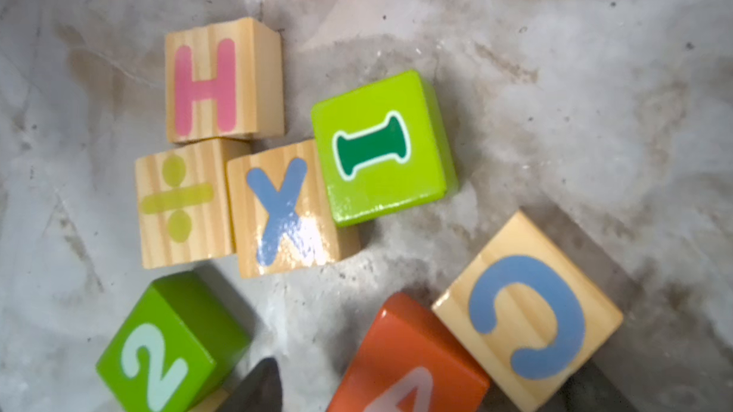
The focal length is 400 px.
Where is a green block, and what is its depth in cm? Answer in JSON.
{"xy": [180, 342], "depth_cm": 10.6}
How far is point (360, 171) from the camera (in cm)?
9.3
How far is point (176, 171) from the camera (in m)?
0.11
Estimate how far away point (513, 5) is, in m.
0.11
